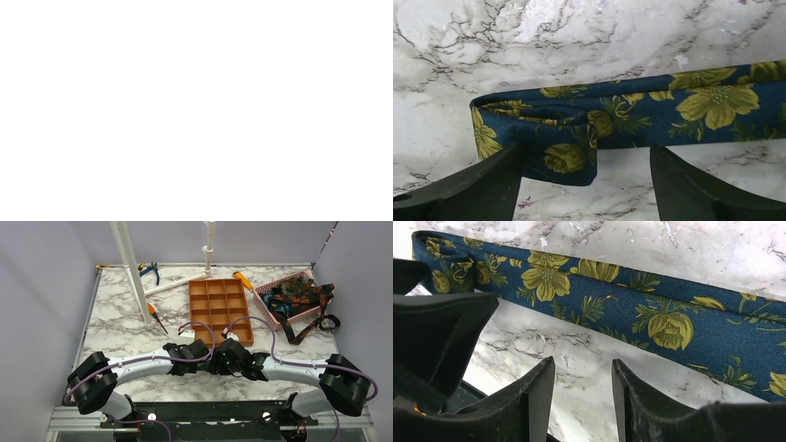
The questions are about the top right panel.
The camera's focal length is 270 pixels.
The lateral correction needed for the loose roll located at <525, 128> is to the left.
